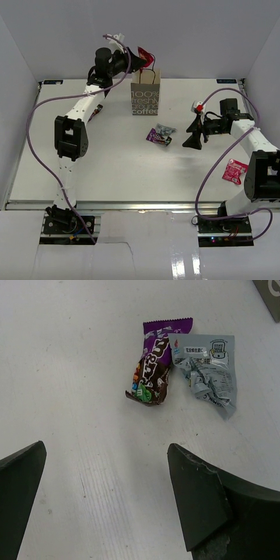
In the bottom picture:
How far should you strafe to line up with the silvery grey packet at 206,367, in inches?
Best guess: 4.2in right.
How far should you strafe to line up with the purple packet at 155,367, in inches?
Best guess: 2.0in right.
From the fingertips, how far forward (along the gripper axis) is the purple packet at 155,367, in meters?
Close to 0.128m.
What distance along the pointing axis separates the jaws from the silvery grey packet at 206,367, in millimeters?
126mm forward.
